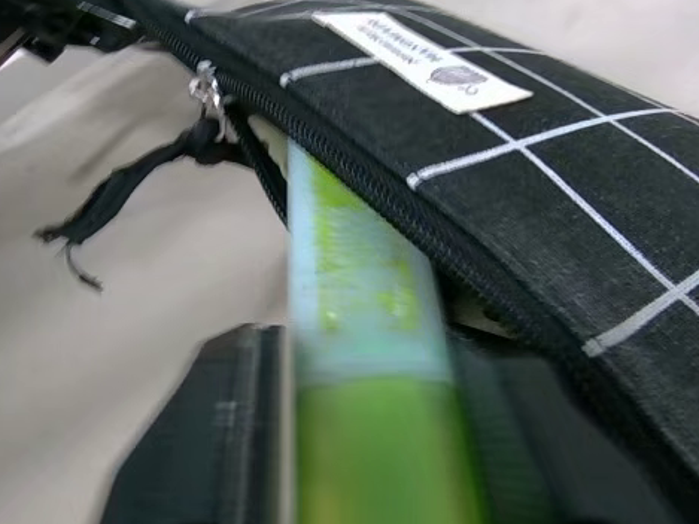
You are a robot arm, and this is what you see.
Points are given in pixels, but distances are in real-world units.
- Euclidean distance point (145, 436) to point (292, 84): 3.4 in
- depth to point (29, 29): 8.3 in
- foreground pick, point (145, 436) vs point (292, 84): point (145, 436)
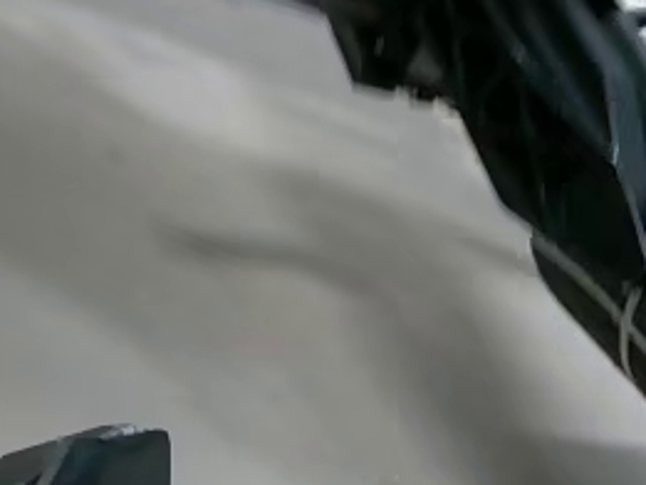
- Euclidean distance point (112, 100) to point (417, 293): 4.0 in
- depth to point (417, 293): 10.4 in
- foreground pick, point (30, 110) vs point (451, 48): point (451, 48)
